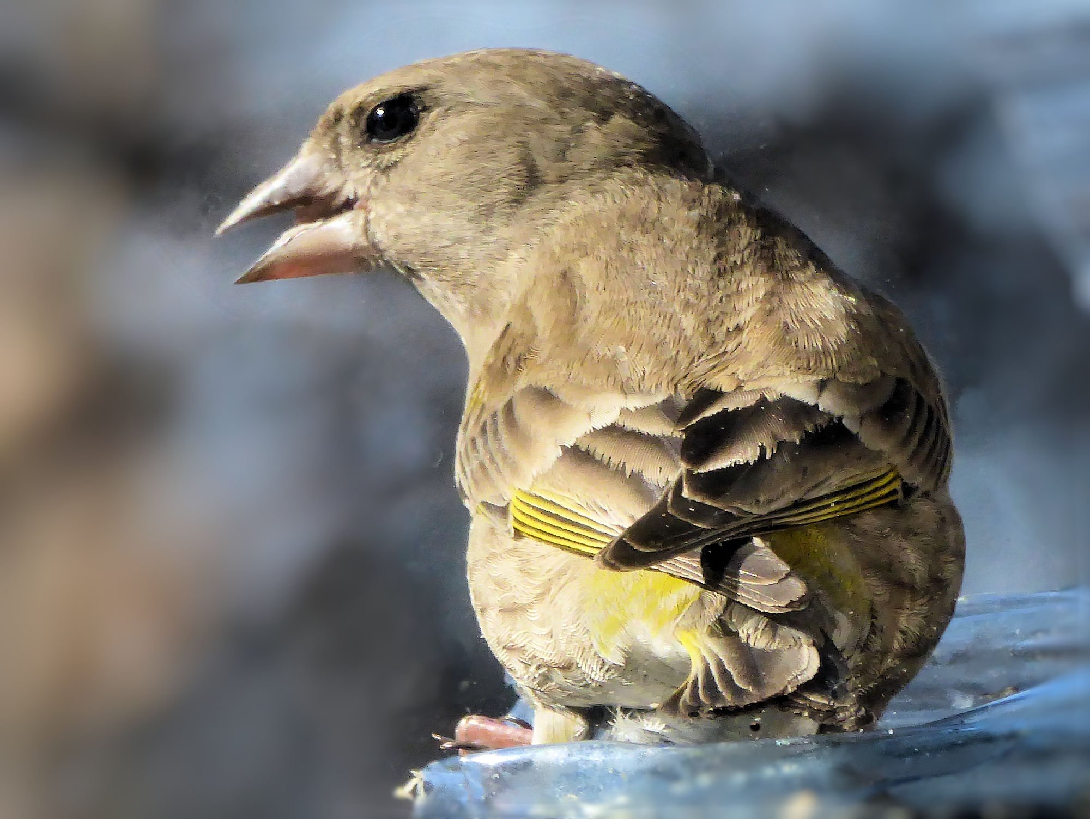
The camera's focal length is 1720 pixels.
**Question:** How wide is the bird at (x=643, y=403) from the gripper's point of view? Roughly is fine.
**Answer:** ~5 cm

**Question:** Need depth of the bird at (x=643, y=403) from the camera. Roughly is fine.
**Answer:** ~19 cm

